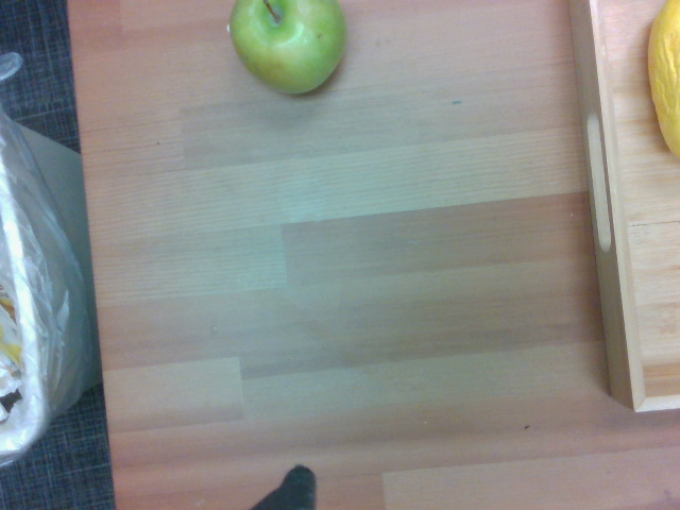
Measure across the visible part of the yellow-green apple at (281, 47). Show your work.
Actual span ≈ 7.1 cm
Endpoints: (235, 47), (344, 47)
Apparent span = 344 − 235 = 109 px
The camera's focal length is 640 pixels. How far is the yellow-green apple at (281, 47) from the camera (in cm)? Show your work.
Distance = focal length × actual span / apparent span = 640 × 7.1 / 109 = 41.7 cm
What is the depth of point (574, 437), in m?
0.435
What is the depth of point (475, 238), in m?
0.445
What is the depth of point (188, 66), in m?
0.458
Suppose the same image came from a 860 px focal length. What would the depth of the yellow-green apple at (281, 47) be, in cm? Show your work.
Distance = focal length × actual span / apparent span = 860 × 7.1 / 109 = 56.0 cm
